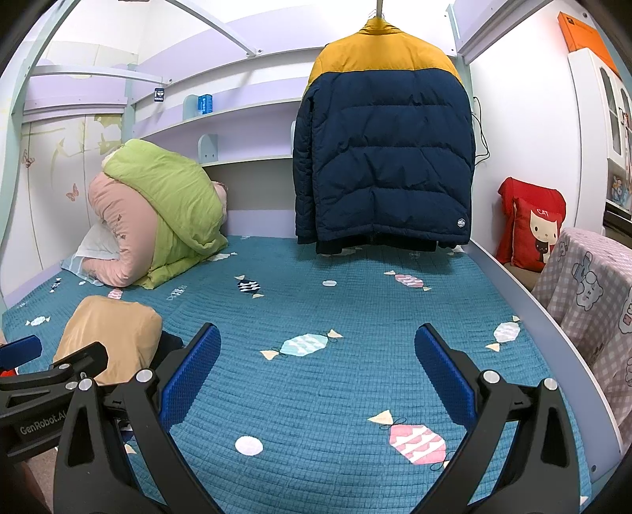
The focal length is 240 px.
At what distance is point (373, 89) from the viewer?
59.3 cm

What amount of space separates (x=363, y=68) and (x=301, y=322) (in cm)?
77.0

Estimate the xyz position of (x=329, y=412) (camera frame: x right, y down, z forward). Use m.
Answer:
(0.023, 0.257, 0.350)

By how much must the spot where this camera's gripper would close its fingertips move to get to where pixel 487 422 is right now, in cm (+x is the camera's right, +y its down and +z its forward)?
(4.8, 1.1, -8.4)

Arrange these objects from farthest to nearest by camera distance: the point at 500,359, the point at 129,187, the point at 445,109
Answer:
the point at 129,187, the point at 445,109, the point at 500,359

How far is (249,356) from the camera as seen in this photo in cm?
48.0

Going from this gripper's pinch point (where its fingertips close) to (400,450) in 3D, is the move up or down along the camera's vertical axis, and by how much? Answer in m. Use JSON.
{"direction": "down", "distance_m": 0.250}

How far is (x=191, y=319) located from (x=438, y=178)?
0.799m

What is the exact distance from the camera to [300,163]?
2.337ft

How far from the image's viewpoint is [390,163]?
26.53 inches

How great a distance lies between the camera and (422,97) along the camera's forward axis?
55.8 cm

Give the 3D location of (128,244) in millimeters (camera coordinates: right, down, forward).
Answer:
(-637, -47, 651)

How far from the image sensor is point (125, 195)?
669 millimetres

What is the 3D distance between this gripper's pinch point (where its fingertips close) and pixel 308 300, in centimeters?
55.9

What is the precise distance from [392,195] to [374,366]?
0.505 metres

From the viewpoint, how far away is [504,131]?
787 mm

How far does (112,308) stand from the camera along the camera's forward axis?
1.211 ft

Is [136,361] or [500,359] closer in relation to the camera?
[136,361]

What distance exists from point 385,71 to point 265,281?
2.577 ft

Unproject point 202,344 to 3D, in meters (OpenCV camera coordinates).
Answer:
(-0.046, 0.035, 0.087)

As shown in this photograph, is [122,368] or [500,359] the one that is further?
[500,359]

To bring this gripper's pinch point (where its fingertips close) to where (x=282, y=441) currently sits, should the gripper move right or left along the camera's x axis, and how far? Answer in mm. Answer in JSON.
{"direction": "left", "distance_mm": 52}

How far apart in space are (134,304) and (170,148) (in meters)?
1.096

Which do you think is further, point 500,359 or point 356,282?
point 356,282

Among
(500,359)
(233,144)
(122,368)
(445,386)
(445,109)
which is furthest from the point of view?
(233,144)

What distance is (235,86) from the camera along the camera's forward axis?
959mm

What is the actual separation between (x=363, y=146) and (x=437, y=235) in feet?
1.138
